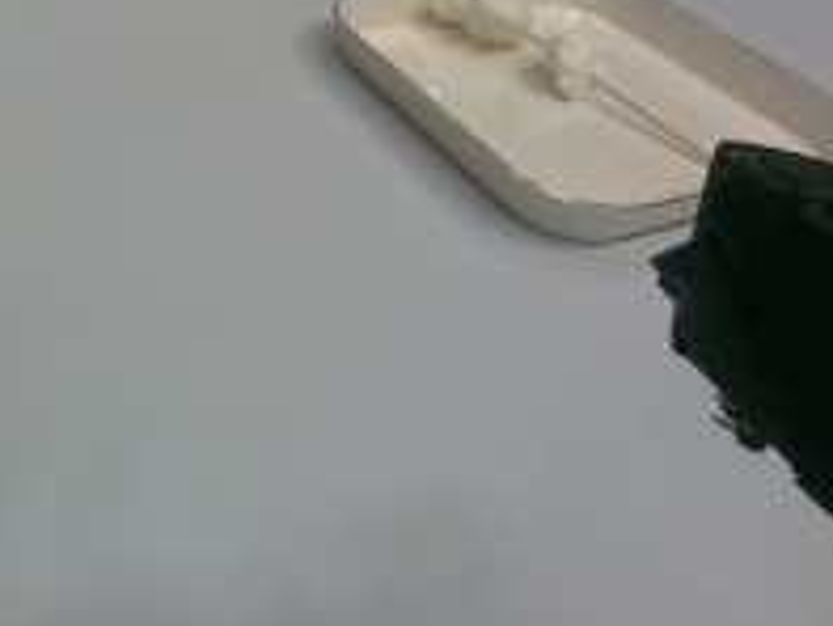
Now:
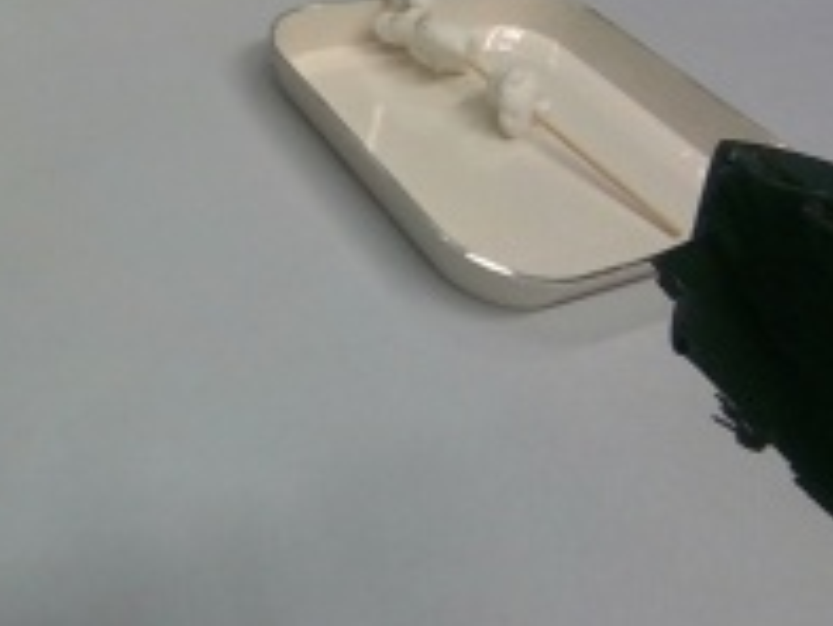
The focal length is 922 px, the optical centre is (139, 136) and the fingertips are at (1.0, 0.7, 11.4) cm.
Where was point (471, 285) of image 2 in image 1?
[544, 223]
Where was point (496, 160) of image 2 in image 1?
[557, 118]
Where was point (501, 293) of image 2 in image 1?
[574, 228]
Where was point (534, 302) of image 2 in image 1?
[607, 235]
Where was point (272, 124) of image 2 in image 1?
[337, 92]
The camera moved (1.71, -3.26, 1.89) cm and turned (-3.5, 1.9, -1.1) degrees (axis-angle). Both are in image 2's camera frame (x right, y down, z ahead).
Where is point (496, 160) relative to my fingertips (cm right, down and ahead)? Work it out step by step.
Same point in image 1: (557, 118)
Lens distortion: small
Corrected for the turn = (557, 118) rotated by (3.5, -1.9, 1.1) degrees = (523, 70)
Disparity in y = 70 - 160 = -90 px
Pixels from centre = 70 - 136 = -66 px
Depth = (focal length * move down - pixels from centre * move ahead) / disparity = (922 * (-3.26) - (-66) * 1.89) / (-90) = (-3005.72 - (-124.74)) / (-90) = -2880.98 / (-90) = 32.0 cm
Right of the camera = (x - centre x) * depth / focal length = (496 - 139) * 32.0 / 922 = 12.4 cm
Down from the camera = (y - centre y) * depth / focal length = (160 - 136) * 32.0 / 922 = 0.8 cm
From the fingertips = (right, down, depth) - fingertips = (12.4, 0.8, 32.0) - (1.0, 0.7, 11.4) = (11.4, 0.1, 20.6) cm
Would closing now pinch that exact spot? no
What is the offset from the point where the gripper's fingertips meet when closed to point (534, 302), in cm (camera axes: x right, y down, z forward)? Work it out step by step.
Same point in image 1: (607, 235)
Lens distortion: small
Corrected for the turn = (607, 235) rotated by (3.5, -1.9, 1.1) degrees = (566, 186)
Disparity in y = 186 - 302 = -116 px
Pixels from centre = 186 - 136 = 50 px
Depth = (focal length * move down - pixels from centre * move ahead) / disparity = (922 * (-3.26) - 50 * 1.89) / (-116) = (-3005.72 - 94.5) / (-116) = -3100.22 / (-116) = 26.7 cm
Right of the camera = (x - centre x) * depth / focal length = (534 - 139) * 26.7 / 922 = 11.4 cm
Down from the camera = (y - centre y) * depth / focal length = (302 - 136) * 26.7 / 922 = 4.8 cm
From the fingertips = (right, down, depth) - fingertips = (11.4, 4.8, 26.7) - (1.0, 0.7, 11.4) = (10.4, 4.1, 15.3) cm
Would closing now pinch that exact spot? no
